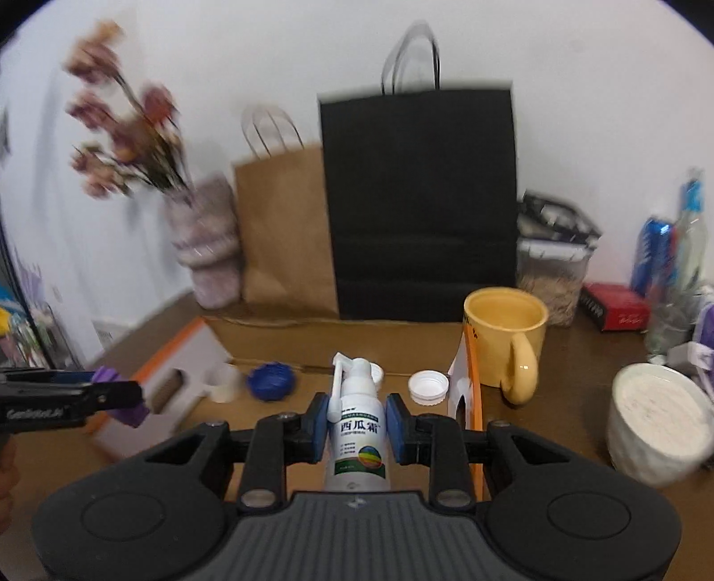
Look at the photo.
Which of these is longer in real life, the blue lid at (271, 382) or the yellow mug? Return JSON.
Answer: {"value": "yellow mug"}
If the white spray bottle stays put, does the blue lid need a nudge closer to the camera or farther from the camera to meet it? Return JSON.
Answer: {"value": "closer"}
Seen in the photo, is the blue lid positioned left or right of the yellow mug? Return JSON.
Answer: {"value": "left"}
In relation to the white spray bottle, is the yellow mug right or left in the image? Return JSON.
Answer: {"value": "right"}
